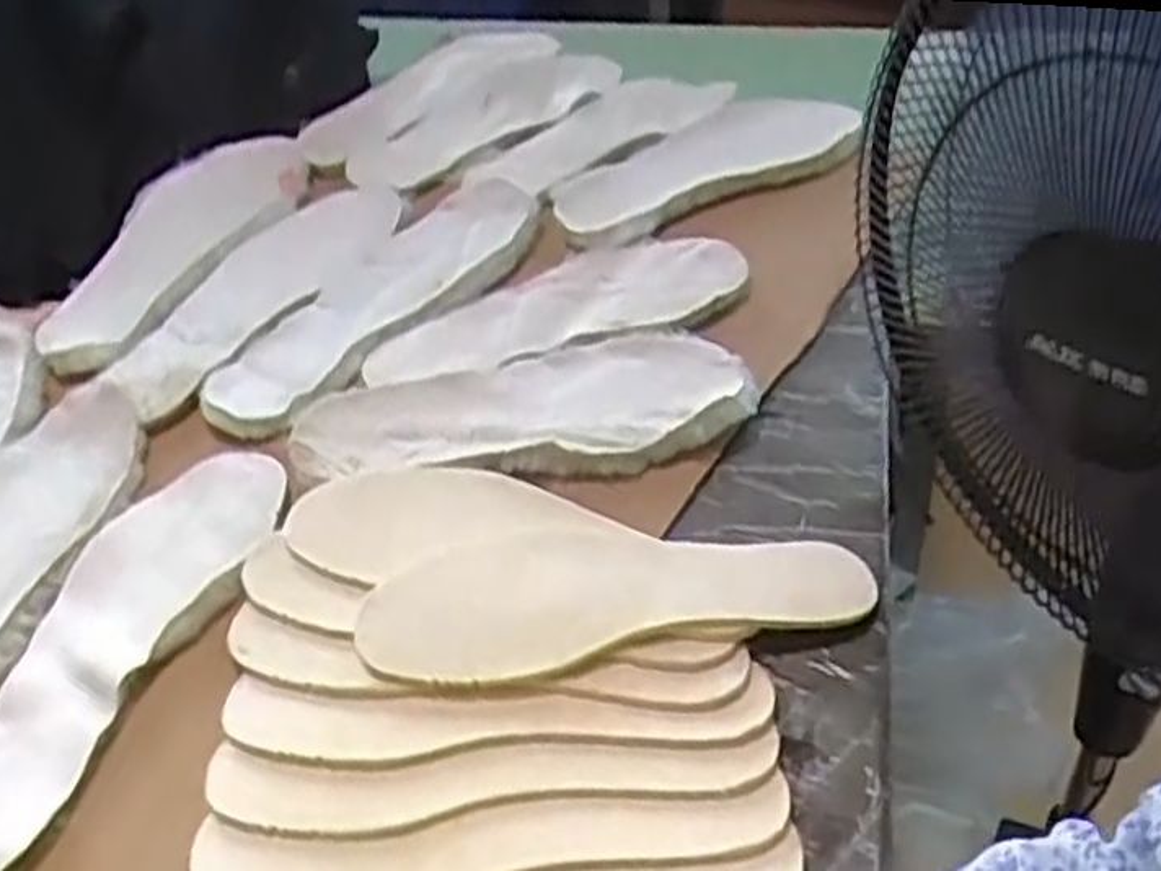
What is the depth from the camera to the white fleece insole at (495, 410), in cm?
72.4
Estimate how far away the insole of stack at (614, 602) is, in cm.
62.3
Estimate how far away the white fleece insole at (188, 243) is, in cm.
86.3
